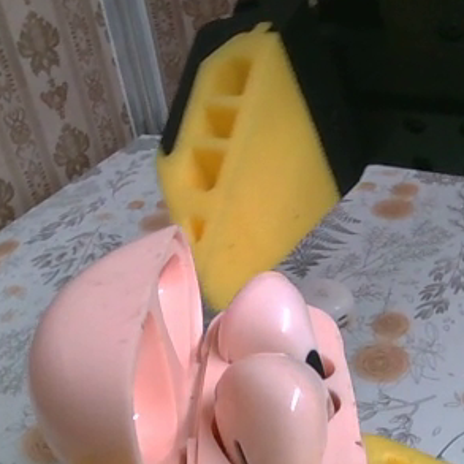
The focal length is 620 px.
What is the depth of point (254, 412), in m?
0.065
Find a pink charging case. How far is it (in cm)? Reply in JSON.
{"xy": [125, 371], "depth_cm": 6.0}
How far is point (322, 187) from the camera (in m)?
0.169
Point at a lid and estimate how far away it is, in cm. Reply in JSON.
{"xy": [119, 336], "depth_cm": 6.4}
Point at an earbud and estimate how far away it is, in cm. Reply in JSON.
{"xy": [270, 410], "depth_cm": 6.4}
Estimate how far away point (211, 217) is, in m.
0.135
